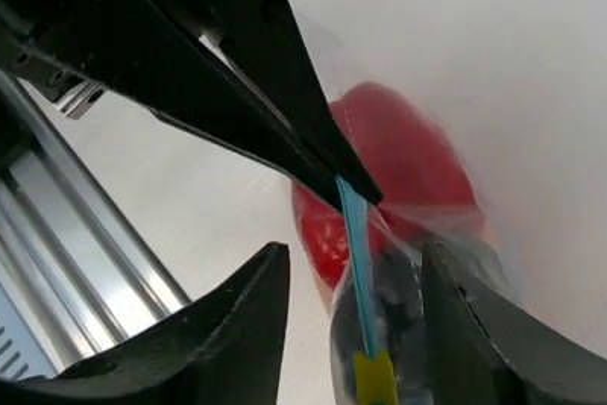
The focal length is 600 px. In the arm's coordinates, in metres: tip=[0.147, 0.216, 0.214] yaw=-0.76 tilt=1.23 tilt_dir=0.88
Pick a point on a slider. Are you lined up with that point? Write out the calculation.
Slider: at (375, 383)
Spot straight below the gripper: (368, 269)
Error right in the picture ≈ 0.003 m
Error up in the picture ≈ -0.030 m
Picture right, in the arm's axes = (cos(yaw), sin(yaw)) = (cos(-0.76), sin(-0.76)) = (0.725, -0.689)
Picture up, in the arm's axes = (-sin(yaw), cos(yaw)) = (0.689, 0.725)
Move = error right × picture right + error up × picture up = 0.003 × (0.725, -0.689) + (-0.030) × (0.689, 0.725) = (-0.018, -0.024) m
Target = tip + move = (0.147, 0.216) + (-0.018, -0.024) = (0.129, 0.192) m
Length of the move = √((-0.018)² + (-0.024)²) = 0.030 m
Lined up (within 0.02 m)? 0.030 ≥ 0.02, so no
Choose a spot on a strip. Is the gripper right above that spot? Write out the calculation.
Strip: at (358, 260)
Spot straight below the gripper: (368, 269)
Error right in the picture ≈ -0.003 m
Error up in the picture ≈ 0.002 m
Picture right, in the arm's axes = (cos(yaw), sin(yaw)) = (cos(-0.76), sin(-0.76)) = (0.725, -0.689)
Picture up, in the arm's axes = (-sin(yaw), cos(yaw)) = (0.689, 0.725)
Move = error right × picture right + error up × picture up = -0.003 × (0.725, -0.689) + 0.002 × (0.689, 0.725) = (-0.001, 0.004) m
Target = tip + move = (0.147, 0.216) + (-0.001, 0.004) = (0.146, 0.220) m
Length of the move = √((-0.001)² + 0.004²) = 0.004 m
Lined up (within 0.02 m)? 0.004 < 0.02, so yes
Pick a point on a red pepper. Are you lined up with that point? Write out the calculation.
Red pepper: at (399, 163)
Spot straight below the gripper: (368, 269)
Error right in the picture ≈ 0.005 m
Error up in the picture ≈ 0.044 m
Picture right, in the arm's axes = (cos(yaw), sin(yaw)) = (cos(-0.76), sin(-0.76)) = (0.725, -0.689)
Picture up, in the arm's axes = (-sin(yaw), cos(yaw)) = (0.689, 0.725)
Move = error right × picture right + error up × picture up = 0.005 × (0.725, -0.689) + 0.044 × (0.689, 0.725) = (0.034, 0.028) m
Target = tip + move = (0.147, 0.216) + (0.034, 0.028) = (0.181, 0.244) m
Length of the move = √(0.034² + 0.028²) = 0.044 m
Lined up (within 0.02 m)? 0.044 ≥ 0.02, so no
